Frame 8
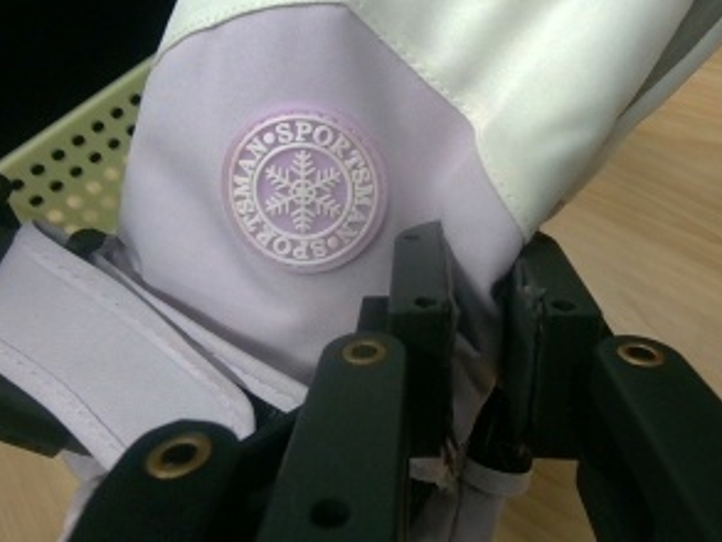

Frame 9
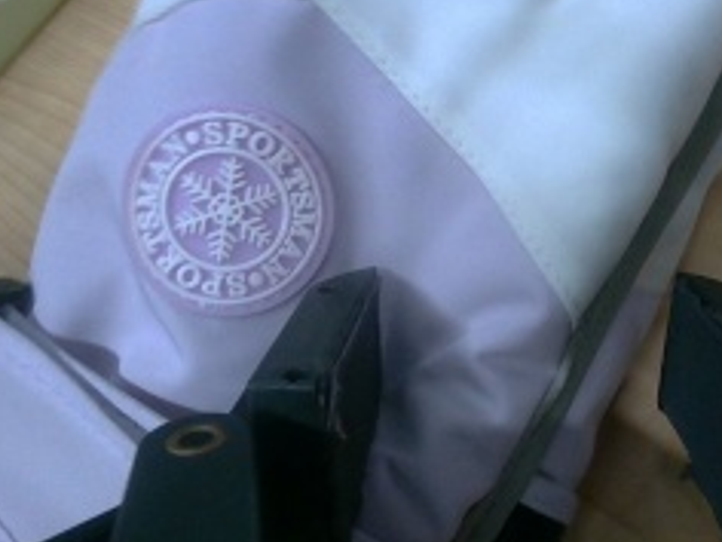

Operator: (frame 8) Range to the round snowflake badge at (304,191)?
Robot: 95 mm
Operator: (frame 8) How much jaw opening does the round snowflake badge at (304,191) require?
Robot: 27 mm
